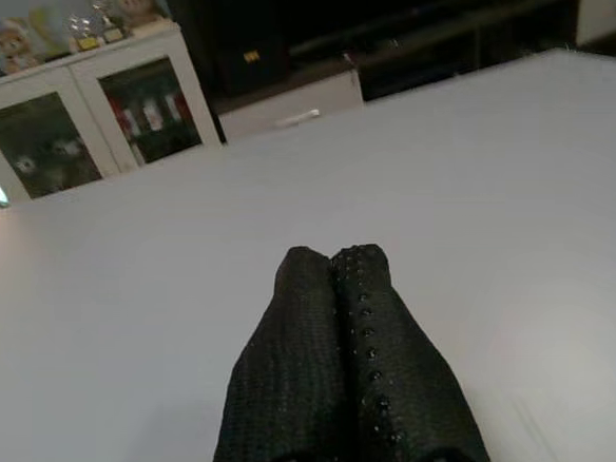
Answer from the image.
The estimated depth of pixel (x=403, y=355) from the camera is 2.4 inches.
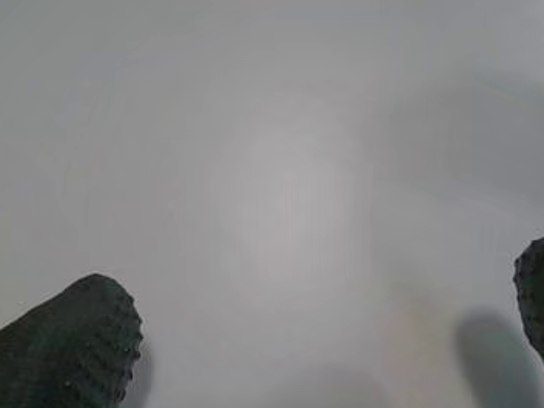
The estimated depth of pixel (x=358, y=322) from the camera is 5.1 inches.
